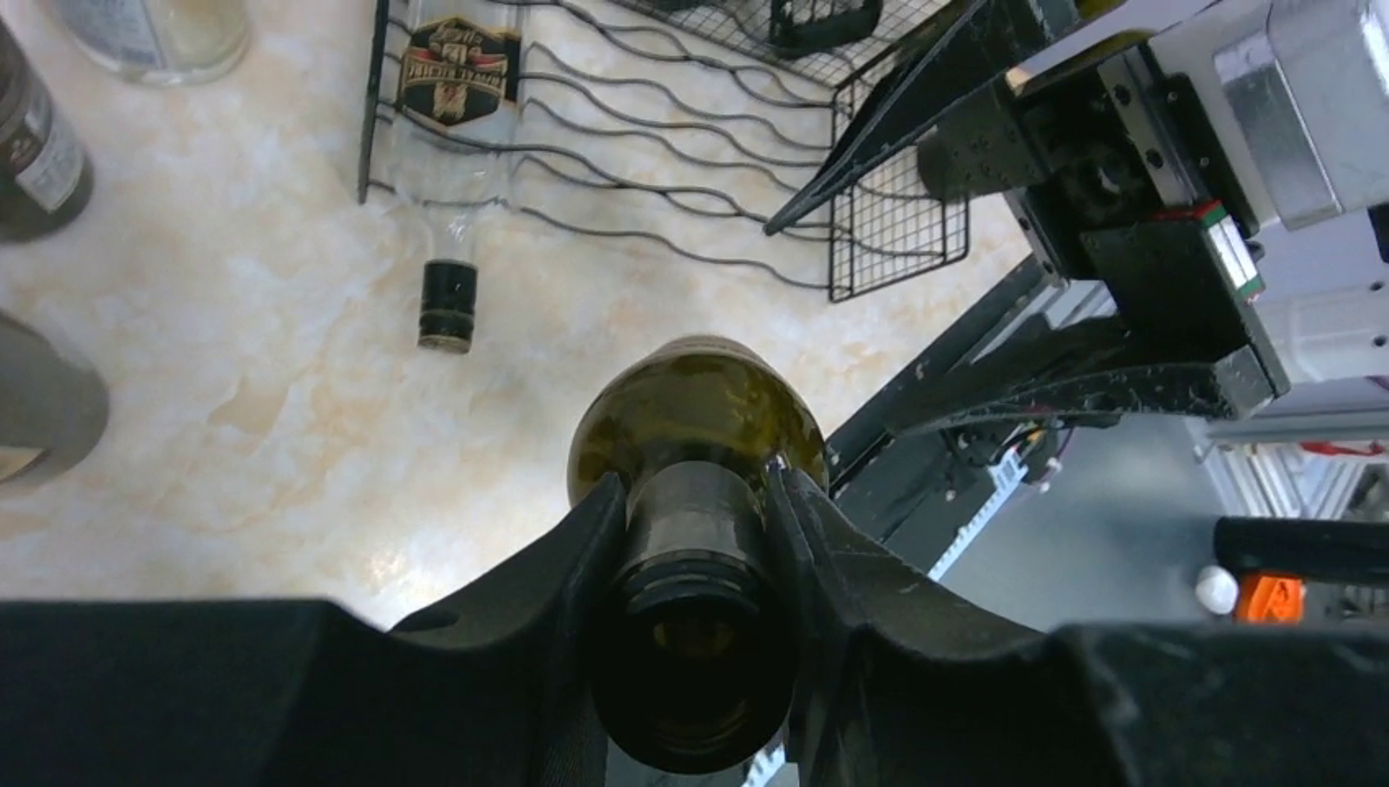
**Question:** Confirm or deny: the black cap is wider than 1.1 centimetres. True or false?
**Answer:** true

**Question:** Next: overall length of the black cap. Roughly is fine. Spell it out.
**Answer:** five centimetres

**Question:** What's the range from the camera to the black cap? Roughly is fine. Spell it out.
**Answer:** thirty-nine centimetres

